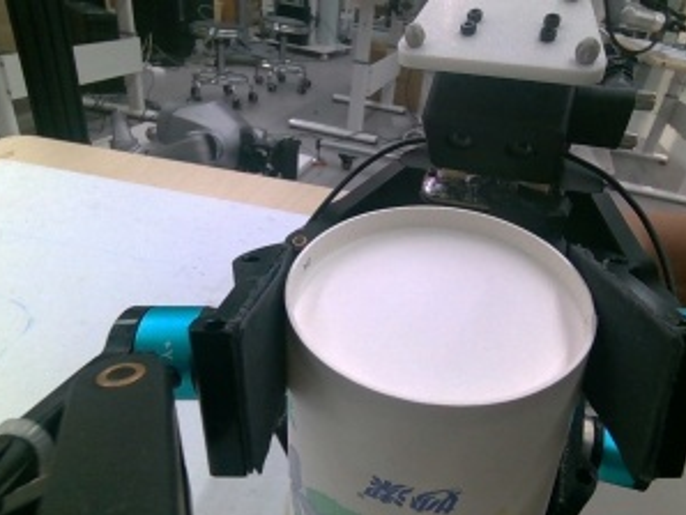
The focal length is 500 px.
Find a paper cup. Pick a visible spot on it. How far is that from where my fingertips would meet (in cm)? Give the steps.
Where the fingertips would meet: at (427, 308), depth ≈ 11.4 cm
Paper cup: at (440, 311), depth ≈ 8.8 cm
Forward = object depth − fingertip depth = 8.8 − 11.4 = -2.6 cm
Right of the fingertips ≈ 0.0 cm
Down from the fingertips ≈ -0.1 cm
Straight-line distance = √(forward² + right² + down²) = √((-2.6)² + 0.0² + (-0.1)²) = 2.6 cm
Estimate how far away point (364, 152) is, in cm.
238.9
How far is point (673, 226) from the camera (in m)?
0.261
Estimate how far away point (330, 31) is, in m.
4.824
